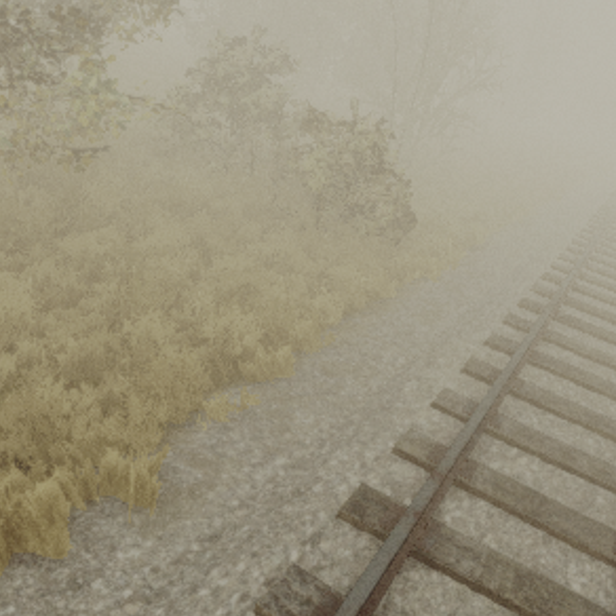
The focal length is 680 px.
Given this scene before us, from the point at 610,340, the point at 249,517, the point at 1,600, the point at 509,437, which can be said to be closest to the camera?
the point at 1,600

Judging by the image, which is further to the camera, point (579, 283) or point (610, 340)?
point (579, 283)

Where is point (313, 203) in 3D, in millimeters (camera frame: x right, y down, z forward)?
(142, -2190, 13792)

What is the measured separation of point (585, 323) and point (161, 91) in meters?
17.1

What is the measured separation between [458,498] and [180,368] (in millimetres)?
2579

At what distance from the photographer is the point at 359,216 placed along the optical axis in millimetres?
13500

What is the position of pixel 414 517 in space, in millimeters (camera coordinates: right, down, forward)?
(749, 1355, 4833)

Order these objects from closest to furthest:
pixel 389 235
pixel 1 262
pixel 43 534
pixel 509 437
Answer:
1. pixel 43 534
2. pixel 509 437
3. pixel 1 262
4. pixel 389 235

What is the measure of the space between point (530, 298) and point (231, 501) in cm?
680

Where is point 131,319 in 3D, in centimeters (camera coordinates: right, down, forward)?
(-176, 4, 746)

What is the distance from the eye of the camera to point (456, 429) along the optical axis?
645cm

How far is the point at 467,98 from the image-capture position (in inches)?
1256

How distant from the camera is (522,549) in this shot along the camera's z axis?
515 cm

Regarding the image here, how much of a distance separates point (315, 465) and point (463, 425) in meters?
1.64

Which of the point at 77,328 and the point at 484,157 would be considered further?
the point at 484,157

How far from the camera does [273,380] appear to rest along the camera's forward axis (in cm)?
699

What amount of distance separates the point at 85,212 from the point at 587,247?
988cm

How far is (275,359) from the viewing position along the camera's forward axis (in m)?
7.01

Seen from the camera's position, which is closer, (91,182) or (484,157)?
(91,182)

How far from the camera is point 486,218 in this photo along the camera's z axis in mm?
16606

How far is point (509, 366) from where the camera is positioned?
7.39 m

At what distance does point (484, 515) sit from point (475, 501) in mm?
156

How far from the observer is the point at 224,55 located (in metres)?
13.9
